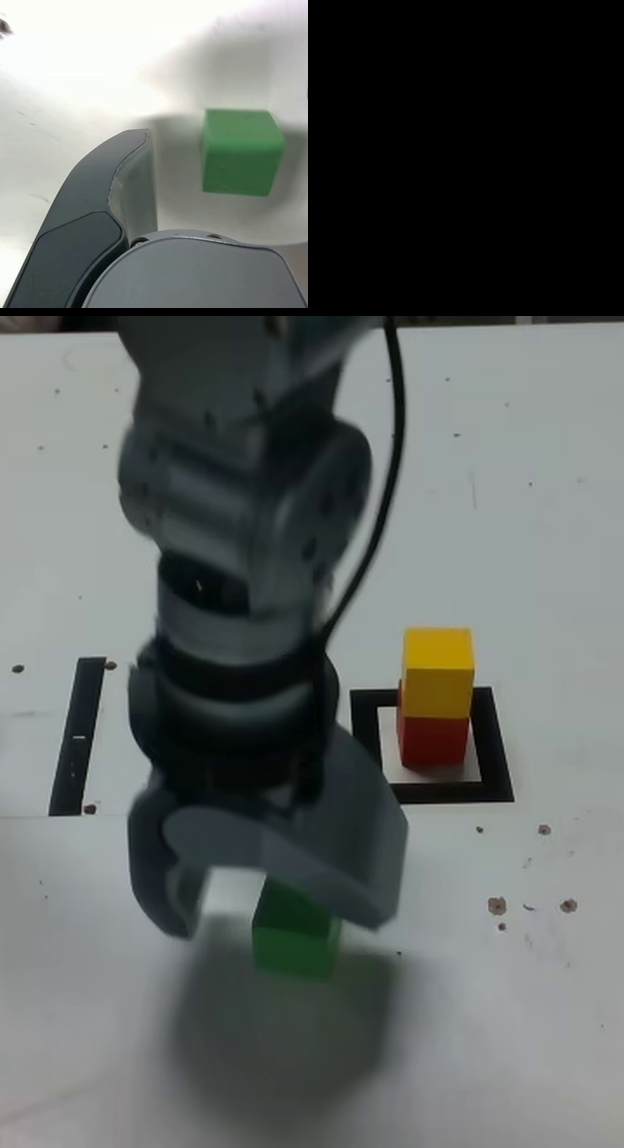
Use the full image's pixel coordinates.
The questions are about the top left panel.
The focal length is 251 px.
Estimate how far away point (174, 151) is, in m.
0.189
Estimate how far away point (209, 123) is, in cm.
15.2
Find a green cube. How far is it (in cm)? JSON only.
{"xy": [242, 151], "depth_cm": 13.5}
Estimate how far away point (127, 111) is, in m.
0.175
